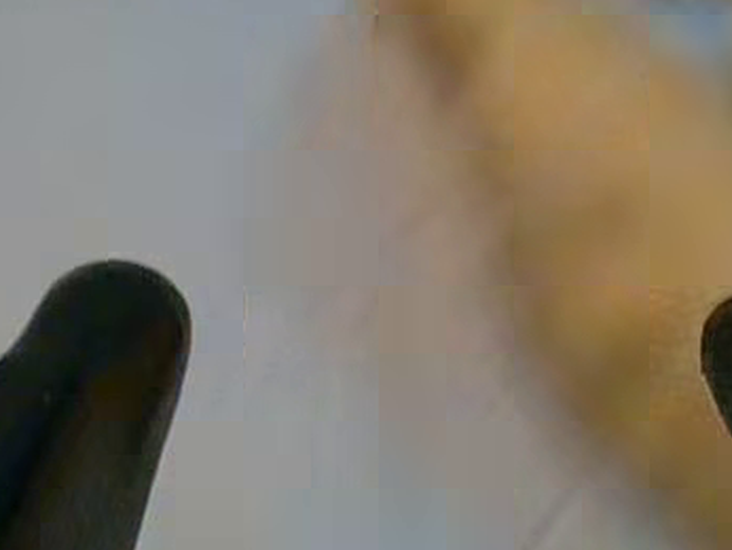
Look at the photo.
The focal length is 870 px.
> Estimate the depth separation of the spot at pixel column 367, row 85 relative to the spot at pixel column 39, row 371.
26.3 cm
> Between the spot at pixel column 297, row 479 and the spot at pixel column 43, row 115, what's closest to the camera?
the spot at pixel column 297, row 479
> Range to the spot at pixel column 271, row 13?
37.7 cm
> Is the spot at pixel column 94, row 282 further back in the scene than the spot at pixel column 369, row 195? (yes/no)
no
> Not the pixel distance, the real one: how far is the spot at pixel column 39, row 371 from the spot at pixel column 94, row 282?
2.0 cm
